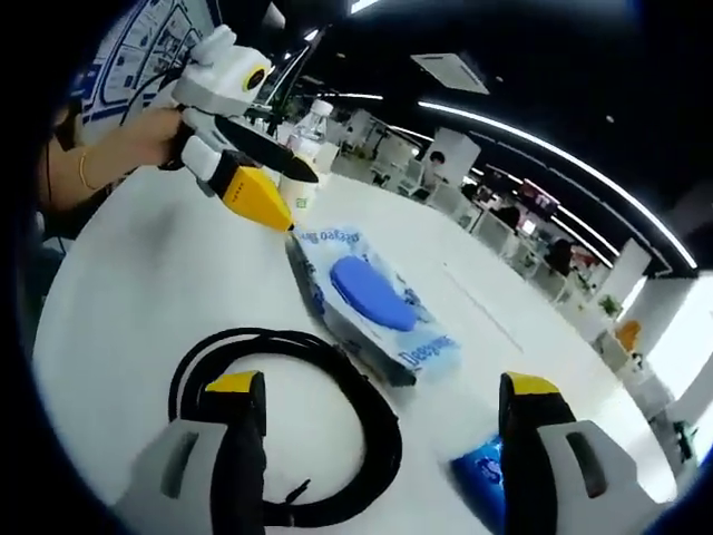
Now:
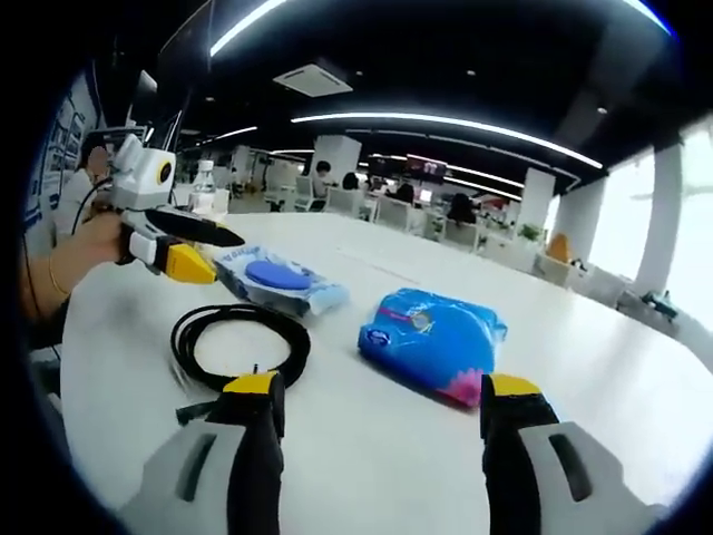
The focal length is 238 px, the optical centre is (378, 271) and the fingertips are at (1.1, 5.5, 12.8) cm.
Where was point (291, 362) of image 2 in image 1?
[357, 488]
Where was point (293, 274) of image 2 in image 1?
[393, 297]
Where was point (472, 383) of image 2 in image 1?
out of view
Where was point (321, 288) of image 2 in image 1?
[433, 347]
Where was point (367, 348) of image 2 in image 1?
[470, 474]
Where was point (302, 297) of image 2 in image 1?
[407, 363]
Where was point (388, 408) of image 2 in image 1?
out of view
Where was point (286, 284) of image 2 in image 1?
[382, 317]
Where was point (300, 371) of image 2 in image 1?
[369, 502]
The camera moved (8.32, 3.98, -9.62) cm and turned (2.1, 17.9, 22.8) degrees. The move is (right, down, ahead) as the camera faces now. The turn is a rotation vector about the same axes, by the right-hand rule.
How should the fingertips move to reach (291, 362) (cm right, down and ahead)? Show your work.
Match in image 1: (357, 488)
Lens distortion: too large to triangulate
Estimated depth ≈ 18.0 cm
Right of the camera ≈ -7.4 cm
Down from the camera ≈ 7.7 cm
From the fingertips = (right, down, depth) − fingertips = (-7.4, 7.7, 18.0) − (1.1, 5.5, 12.8) = (-8.5, 2.2, 5.2) cm
Between the fingers? no
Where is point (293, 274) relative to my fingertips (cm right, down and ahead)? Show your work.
Match in image 1: (393, 297)
Lens distortion: too large to triangulate
Estimated depth ≈ 34.2 cm
Right of the camera ≈ -12.8 cm
Down from the camera ≈ 0.5 cm
From the fingertips = (right, down, depth) − fingertips = (-12.8, 0.5, 34.2) − (1.1, 5.5, 12.8) = (-13.9, -5.0, 21.4) cm
Between the fingers? no
